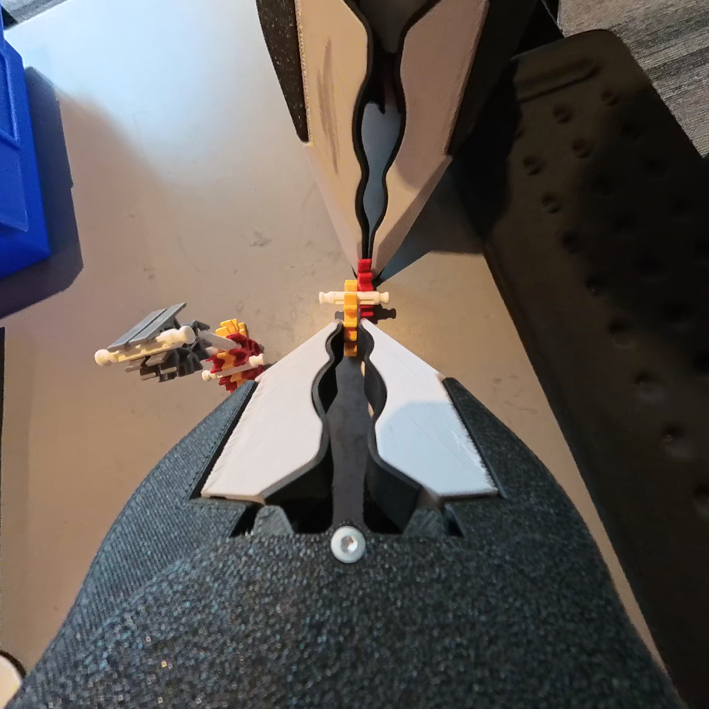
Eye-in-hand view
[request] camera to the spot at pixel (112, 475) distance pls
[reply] about 168 millimetres
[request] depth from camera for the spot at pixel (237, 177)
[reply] about 189 millimetres
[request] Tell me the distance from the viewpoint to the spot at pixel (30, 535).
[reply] about 168 millimetres
